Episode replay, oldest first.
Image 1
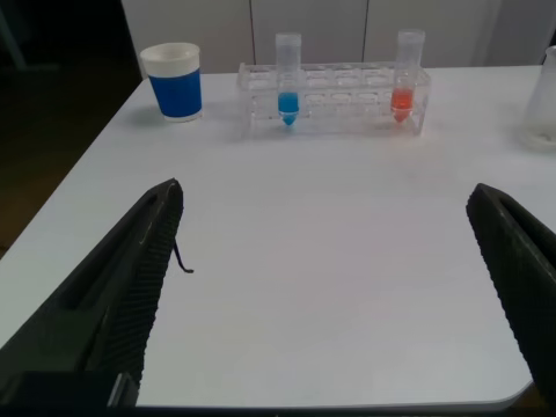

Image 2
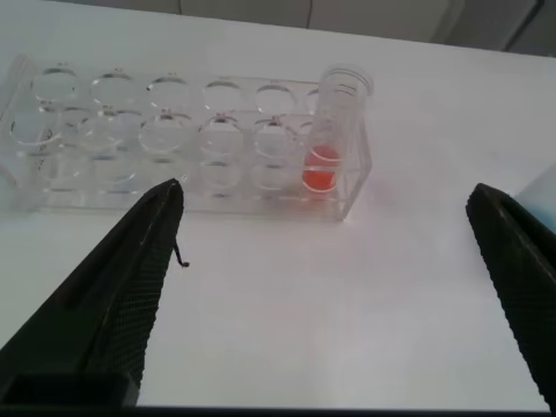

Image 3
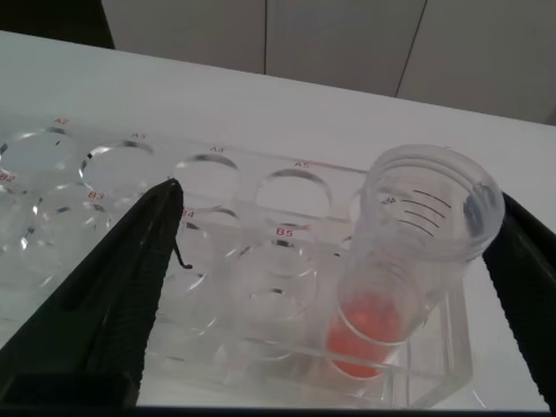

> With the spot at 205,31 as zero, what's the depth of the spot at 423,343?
-83.3 cm
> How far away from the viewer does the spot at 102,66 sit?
32.4 cm
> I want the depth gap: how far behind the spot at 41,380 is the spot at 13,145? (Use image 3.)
9.9 cm
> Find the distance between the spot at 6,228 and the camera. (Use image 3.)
14.9 cm
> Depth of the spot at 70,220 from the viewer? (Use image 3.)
14.8 cm
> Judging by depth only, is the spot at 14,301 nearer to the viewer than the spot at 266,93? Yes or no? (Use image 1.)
yes
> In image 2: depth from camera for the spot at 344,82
21.4 cm
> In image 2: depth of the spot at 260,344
24.5 cm
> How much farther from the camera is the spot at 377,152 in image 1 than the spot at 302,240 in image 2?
17.0 cm
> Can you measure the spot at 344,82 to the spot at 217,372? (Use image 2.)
19.1 cm
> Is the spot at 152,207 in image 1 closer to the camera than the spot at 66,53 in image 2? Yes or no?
yes
